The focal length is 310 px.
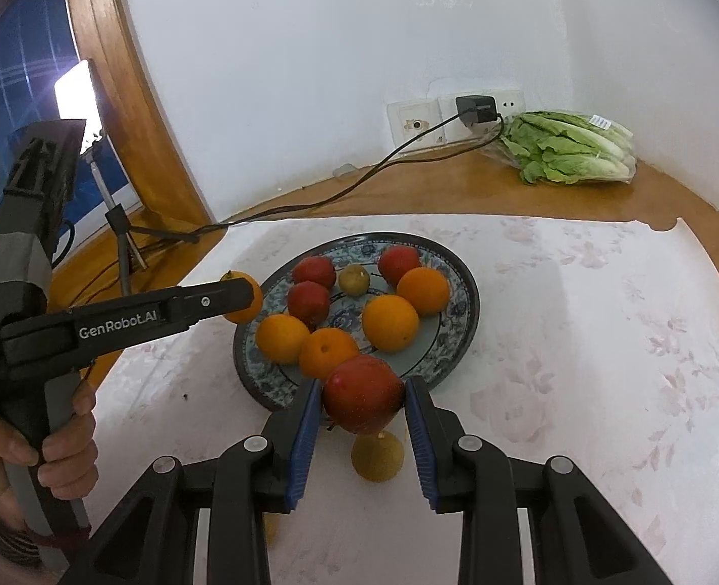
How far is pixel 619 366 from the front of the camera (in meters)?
0.137

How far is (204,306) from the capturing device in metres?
0.144

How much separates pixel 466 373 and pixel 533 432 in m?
0.054

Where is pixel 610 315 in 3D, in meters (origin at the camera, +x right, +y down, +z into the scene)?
(0.175, 0.014, 0.164)

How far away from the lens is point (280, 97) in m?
0.389

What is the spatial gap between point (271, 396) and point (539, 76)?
0.655 meters

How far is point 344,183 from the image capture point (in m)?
0.452

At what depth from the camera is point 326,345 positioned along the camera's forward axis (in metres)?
0.168

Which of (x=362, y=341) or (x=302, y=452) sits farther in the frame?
(x=362, y=341)

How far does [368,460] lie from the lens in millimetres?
128

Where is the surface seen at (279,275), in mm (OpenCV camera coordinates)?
(-69, -15, 263)

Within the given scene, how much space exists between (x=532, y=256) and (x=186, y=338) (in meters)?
0.316

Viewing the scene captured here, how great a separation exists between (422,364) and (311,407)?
9.5cm

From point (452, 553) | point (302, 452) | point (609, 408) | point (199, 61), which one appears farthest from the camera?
point (199, 61)

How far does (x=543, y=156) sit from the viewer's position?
0.323 m

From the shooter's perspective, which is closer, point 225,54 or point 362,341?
point 362,341

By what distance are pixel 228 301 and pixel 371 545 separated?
5.78 inches

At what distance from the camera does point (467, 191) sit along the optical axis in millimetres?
344

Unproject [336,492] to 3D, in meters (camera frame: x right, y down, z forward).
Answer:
(-0.012, 0.103, 0.137)

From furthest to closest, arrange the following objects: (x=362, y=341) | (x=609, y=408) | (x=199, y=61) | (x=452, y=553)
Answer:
1. (x=199, y=61)
2. (x=362, y=341)
3. (x=609, y=408)
4. (x=452, y=553)

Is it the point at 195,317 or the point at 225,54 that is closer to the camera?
the point at 195,317

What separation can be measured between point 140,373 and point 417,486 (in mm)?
267

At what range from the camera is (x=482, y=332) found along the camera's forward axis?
0.189 m
